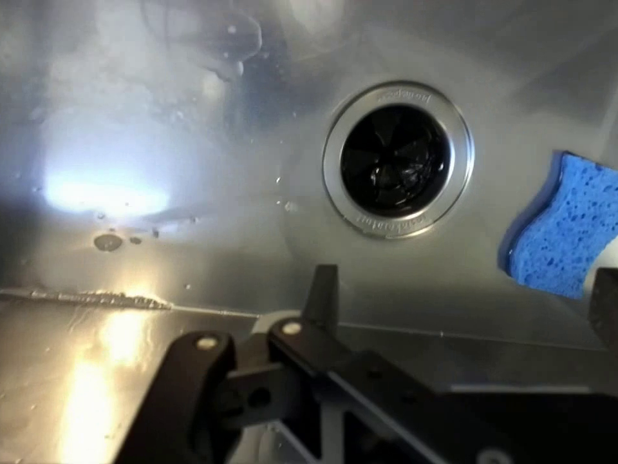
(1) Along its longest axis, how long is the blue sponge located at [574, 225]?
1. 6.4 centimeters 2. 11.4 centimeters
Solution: 2.
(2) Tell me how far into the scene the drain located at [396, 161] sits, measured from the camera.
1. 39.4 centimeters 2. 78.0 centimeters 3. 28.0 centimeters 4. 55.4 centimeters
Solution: 1.
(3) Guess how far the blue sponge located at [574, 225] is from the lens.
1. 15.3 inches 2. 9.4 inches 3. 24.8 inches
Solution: 1.
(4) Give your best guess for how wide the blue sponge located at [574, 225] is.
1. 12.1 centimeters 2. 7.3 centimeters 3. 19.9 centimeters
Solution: 2.
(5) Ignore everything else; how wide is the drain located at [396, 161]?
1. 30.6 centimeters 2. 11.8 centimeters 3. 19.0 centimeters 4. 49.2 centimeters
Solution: 2.
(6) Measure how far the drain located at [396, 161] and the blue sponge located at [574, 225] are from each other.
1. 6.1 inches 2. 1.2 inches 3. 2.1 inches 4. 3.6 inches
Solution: 1.
